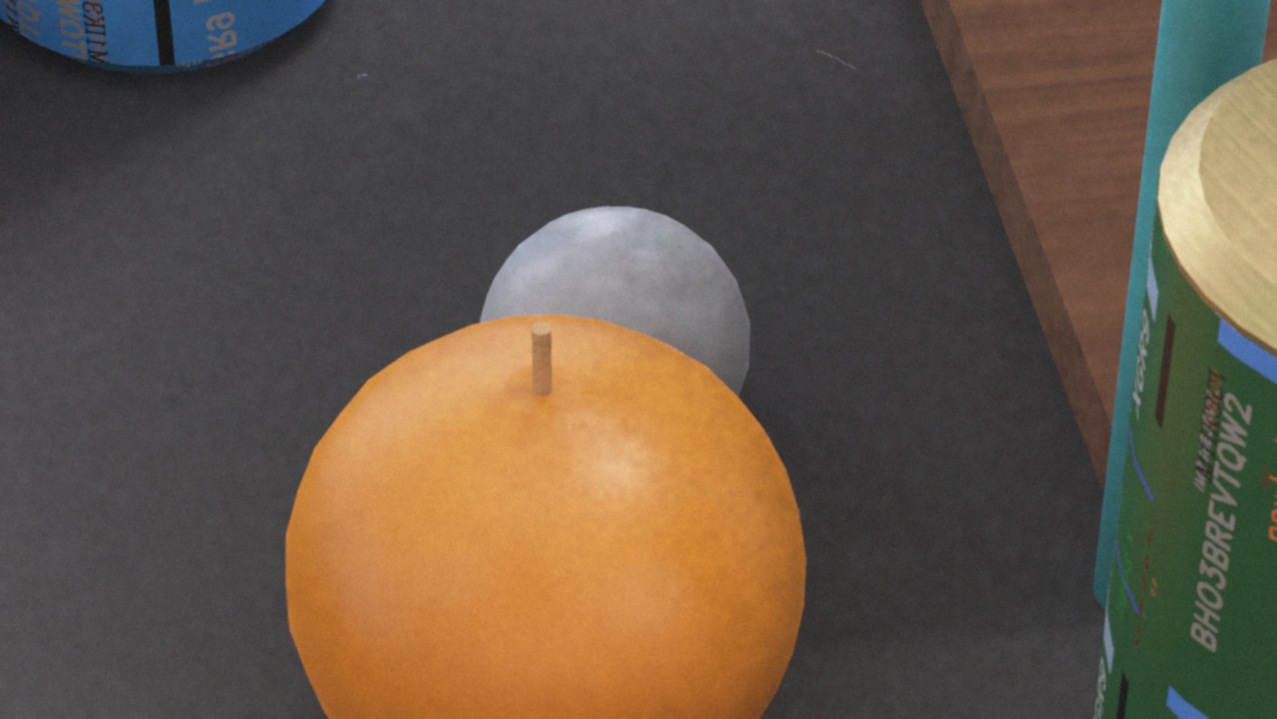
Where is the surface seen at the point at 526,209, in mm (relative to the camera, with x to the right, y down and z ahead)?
(-18, -24, 592)

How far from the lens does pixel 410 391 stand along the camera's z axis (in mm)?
467

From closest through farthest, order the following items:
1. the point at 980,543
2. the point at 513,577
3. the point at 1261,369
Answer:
the point at 1261,369 < the point at 513,577 < the point at 980,543

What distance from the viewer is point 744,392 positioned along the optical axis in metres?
0.557

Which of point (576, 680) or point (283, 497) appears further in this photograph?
point (283, 497)

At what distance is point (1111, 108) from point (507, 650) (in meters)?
0.186

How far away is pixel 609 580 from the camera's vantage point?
0.450 metres

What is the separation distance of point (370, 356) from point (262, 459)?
1.11 inches

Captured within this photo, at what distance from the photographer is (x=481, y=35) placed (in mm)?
628

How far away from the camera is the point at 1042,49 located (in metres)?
0.603

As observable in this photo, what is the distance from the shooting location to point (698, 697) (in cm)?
45.8

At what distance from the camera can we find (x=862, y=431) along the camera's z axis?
0.551 m

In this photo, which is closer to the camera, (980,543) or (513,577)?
(513,577)

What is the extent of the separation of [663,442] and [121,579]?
0.105 meters

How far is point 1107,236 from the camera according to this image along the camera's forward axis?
1.856 feet

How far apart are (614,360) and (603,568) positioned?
0.032 metres

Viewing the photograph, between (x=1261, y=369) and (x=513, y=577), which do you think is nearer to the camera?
(x=1261, y=369)

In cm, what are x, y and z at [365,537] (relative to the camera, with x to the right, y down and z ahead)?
(-3.4, 2.2, 45.7)

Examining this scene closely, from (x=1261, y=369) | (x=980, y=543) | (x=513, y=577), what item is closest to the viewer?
(x=1261, y=369)

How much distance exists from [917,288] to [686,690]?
0.447ft

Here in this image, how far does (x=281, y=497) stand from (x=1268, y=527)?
0.611 feet

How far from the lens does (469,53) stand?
2.048ft

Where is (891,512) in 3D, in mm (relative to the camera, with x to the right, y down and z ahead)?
(37, 23, 537)
